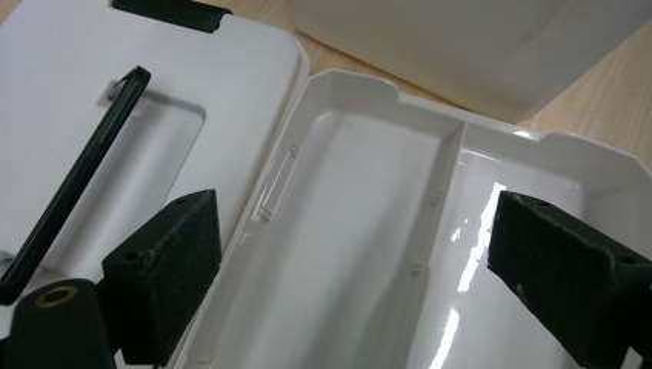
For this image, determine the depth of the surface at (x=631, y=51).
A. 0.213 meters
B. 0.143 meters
A
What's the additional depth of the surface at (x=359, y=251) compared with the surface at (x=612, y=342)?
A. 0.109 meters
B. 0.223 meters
A
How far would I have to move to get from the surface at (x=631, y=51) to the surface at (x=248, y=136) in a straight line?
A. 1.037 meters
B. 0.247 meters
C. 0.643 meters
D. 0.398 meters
B
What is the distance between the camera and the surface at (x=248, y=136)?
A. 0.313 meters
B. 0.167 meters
B
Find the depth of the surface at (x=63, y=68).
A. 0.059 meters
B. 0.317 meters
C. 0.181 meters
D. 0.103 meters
C
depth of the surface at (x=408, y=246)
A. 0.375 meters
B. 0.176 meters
B
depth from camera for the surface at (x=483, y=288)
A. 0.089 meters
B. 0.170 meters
B
